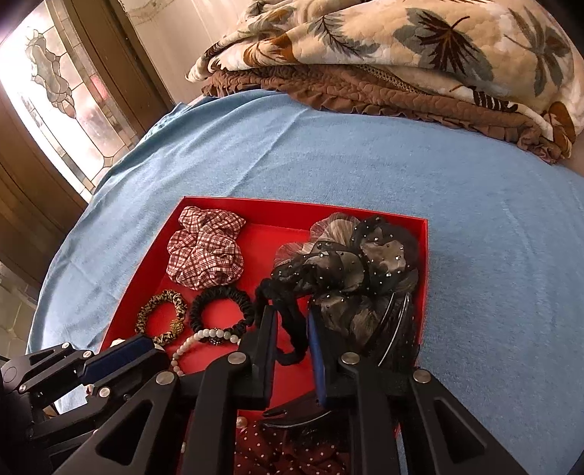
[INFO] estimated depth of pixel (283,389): 135 mm.
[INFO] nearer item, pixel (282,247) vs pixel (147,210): Pixel (282,247).
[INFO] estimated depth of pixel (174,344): 168 mm.
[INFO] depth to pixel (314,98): 359 mm.
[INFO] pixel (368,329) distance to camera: 118 mm.
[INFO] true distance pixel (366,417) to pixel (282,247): 142 mm.
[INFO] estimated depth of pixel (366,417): 49 mm.
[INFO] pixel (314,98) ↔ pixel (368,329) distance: 380 mm.
